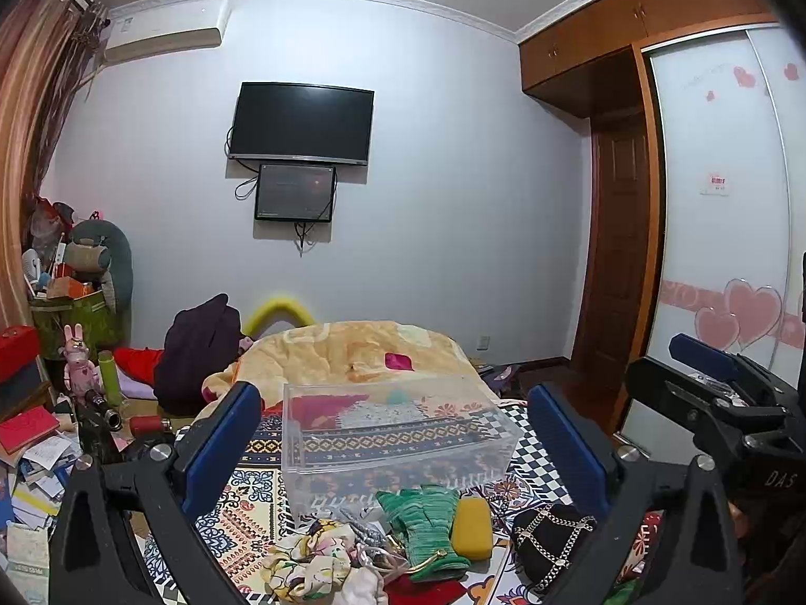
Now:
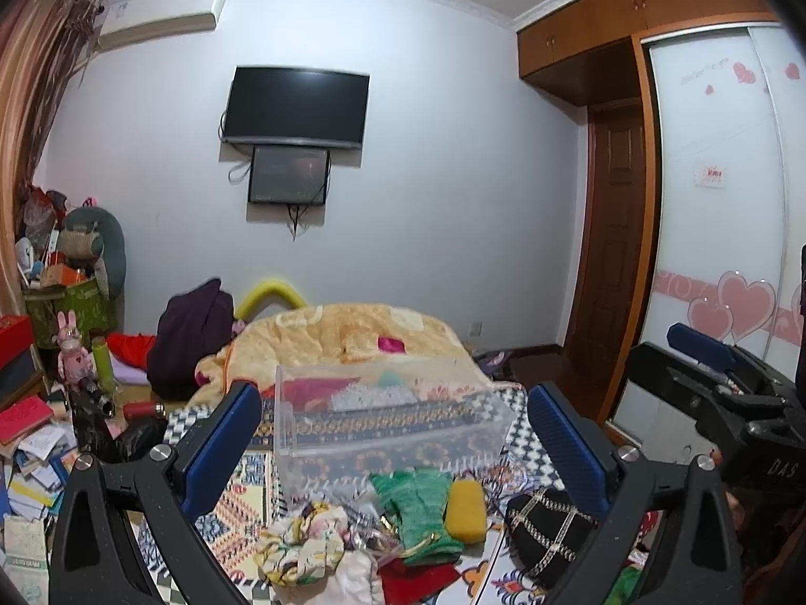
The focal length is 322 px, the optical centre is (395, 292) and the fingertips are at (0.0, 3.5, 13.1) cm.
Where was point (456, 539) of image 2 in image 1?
[462, 555]
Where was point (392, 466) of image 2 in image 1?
[399, 484]
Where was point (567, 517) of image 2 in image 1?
[573, 533]
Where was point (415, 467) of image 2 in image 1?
[422, 485]
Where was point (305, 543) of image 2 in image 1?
[312, 560]
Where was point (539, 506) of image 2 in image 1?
[546, 522]
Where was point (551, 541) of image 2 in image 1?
[557, 557]
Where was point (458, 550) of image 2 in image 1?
[465, 566]
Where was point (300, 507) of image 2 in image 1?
[307, 524]
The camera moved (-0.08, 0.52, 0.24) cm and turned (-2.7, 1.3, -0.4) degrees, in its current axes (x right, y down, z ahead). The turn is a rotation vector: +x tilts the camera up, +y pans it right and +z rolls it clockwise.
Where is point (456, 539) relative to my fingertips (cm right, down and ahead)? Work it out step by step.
Same point in image 1: (462, 555)
Lens distortion: too large to triangulate
Estimated depth ≈ 21.2 cm
Right of the camera ≈ 5.2 cm
Down from the camera ≈ 21.1 cm
From the fingertips = (right, down, depth) - fingertips = (5.2, 21.1, 21.2) - (0.0, 3.5, 13.1) = (5.2, 17.6, 8.1) cm
Between the fingers? no
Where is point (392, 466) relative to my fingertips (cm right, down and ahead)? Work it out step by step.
Same point in image 1: (399, 484)
Lens distortion: too large to triangulate
Estimated depth ≈ 28.7 cm
Right of the camera ≈ -0.3 cm
Down from the camera ≈ 17.3 cm
From the fingertips = (right, down, depth) - fingertips = (-0.3, 17.3, 28.7) - (0.0, 3.5, 13.1) = (-0.3, 13.8, 15.6) cm
Between the fingers? no
